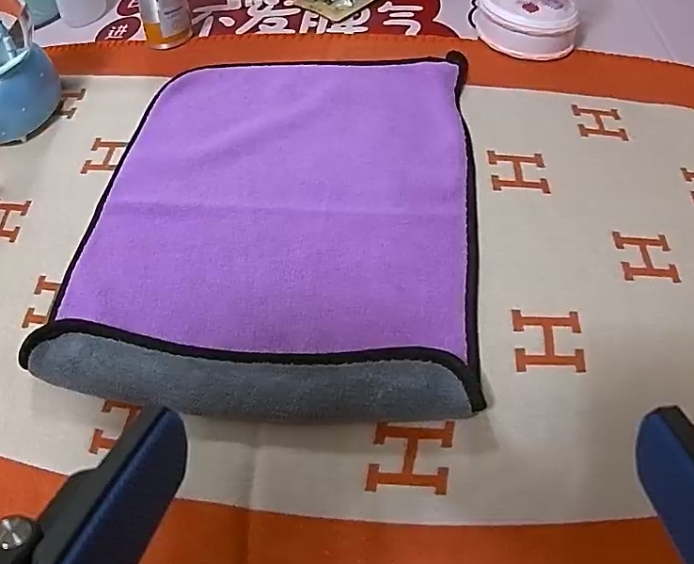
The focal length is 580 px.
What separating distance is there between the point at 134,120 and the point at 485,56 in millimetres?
348

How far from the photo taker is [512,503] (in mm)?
304

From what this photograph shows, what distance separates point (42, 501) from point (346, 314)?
23.8 cm

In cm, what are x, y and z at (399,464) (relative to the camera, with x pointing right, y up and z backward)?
(2.9, -10.6, -32.3)

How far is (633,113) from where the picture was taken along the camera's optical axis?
0.479 m

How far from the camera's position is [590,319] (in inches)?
14.40

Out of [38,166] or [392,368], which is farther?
[38,166]

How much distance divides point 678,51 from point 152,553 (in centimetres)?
69.1

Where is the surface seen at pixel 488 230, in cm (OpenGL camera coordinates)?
(10.3, 3.8, -41.2)

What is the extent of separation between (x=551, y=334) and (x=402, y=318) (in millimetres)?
100

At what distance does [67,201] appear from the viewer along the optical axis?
45.0 centimetres

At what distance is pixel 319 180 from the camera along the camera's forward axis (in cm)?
43.9

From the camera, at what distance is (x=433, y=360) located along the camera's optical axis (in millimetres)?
337

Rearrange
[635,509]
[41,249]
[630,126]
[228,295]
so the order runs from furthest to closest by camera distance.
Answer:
[630,126] > [41,249] > [228,295] > [635,509]

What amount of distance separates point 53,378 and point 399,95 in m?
0.361

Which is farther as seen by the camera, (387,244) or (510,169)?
(510,169)

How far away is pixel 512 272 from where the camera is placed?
39.0 centimetres

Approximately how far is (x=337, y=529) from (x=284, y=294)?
0.517 feet

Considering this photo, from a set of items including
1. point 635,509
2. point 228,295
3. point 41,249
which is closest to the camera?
point 635,509

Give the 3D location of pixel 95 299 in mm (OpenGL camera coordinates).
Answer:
(-182, -15, -388)

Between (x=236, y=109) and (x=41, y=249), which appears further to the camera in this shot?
(x=236, y=109)

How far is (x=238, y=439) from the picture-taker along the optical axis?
1.101 feet

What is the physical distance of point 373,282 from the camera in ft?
1.269
